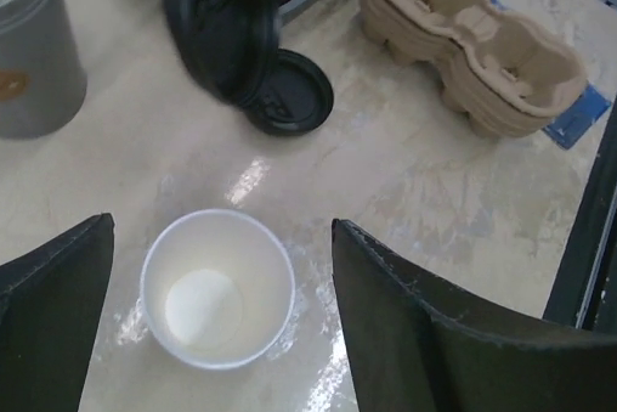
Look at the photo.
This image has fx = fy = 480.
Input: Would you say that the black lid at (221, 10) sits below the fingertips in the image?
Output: no
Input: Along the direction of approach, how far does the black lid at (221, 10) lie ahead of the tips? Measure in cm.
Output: around 13.9 centimeters
